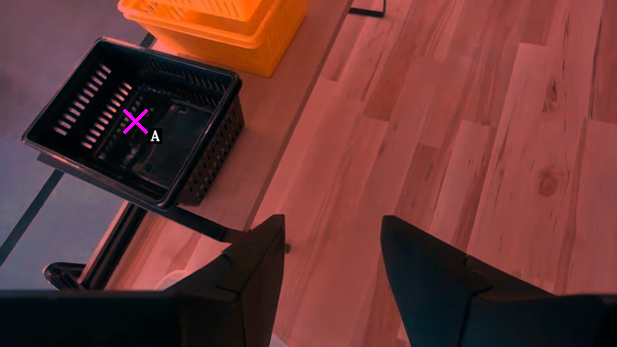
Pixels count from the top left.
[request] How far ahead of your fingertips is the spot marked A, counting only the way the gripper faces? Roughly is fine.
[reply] 22 cm
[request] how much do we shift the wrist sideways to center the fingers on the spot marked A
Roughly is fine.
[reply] 19 cm to the left
